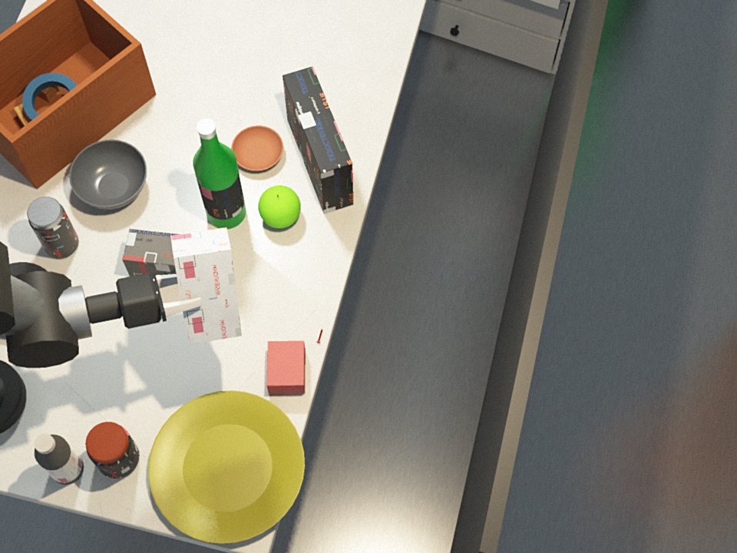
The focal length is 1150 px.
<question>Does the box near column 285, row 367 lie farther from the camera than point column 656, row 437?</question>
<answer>no</answer>
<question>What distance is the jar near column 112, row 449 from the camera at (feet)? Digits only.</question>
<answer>6</answer>
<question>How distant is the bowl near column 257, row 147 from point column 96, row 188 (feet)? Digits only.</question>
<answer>1</answer>
